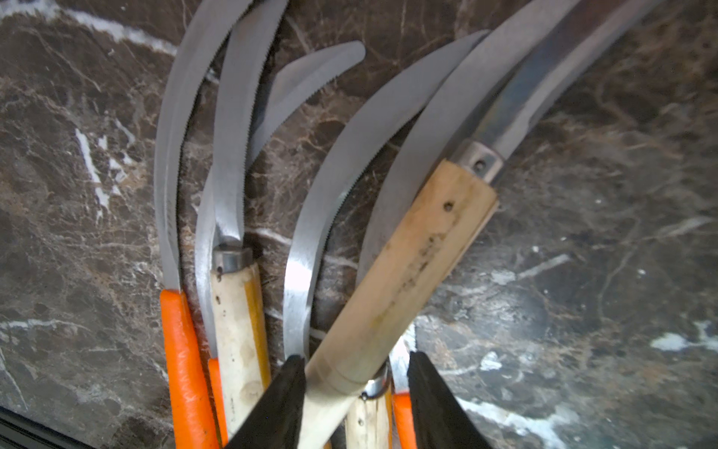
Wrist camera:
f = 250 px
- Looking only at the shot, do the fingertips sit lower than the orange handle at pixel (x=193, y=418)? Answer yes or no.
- No.
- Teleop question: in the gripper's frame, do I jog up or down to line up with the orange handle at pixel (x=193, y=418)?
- Down.
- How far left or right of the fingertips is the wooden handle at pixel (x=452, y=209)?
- Right: 28 millimetres.
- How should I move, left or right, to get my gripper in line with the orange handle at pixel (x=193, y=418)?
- Left.
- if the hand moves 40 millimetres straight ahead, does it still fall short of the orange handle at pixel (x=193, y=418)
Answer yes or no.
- No.
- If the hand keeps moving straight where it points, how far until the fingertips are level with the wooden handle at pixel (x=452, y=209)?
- Approx. 8 millimetres.
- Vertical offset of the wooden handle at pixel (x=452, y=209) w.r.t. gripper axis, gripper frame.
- Up: 57 millimetres.
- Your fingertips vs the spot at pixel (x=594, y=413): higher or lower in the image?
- Higher.
